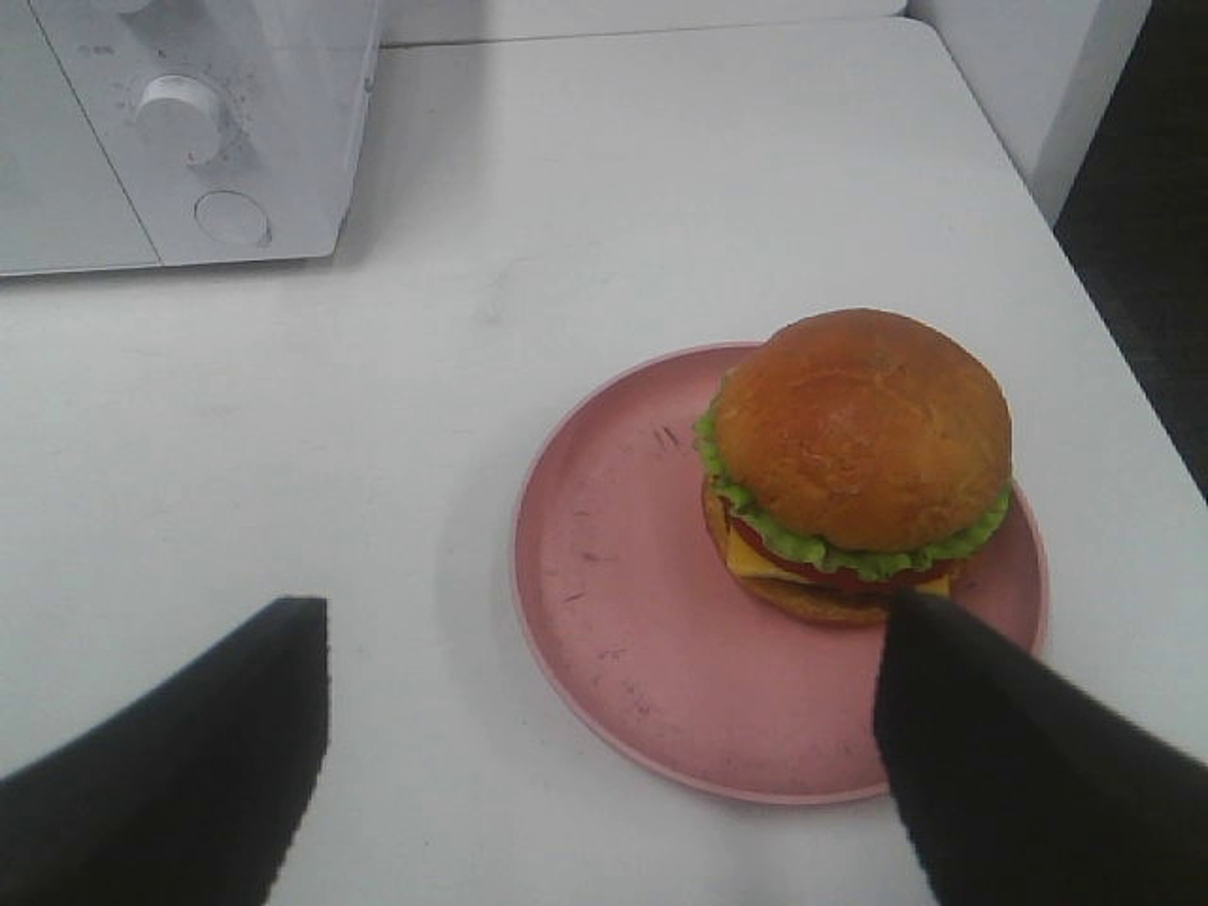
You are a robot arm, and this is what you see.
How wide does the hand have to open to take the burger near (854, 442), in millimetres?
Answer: 108 millimetres.
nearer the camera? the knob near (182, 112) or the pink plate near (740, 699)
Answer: The pink plate.
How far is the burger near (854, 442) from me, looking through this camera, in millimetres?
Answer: 319 millimetres.
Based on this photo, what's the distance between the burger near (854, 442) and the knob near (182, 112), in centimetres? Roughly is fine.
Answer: 33 centimetres.
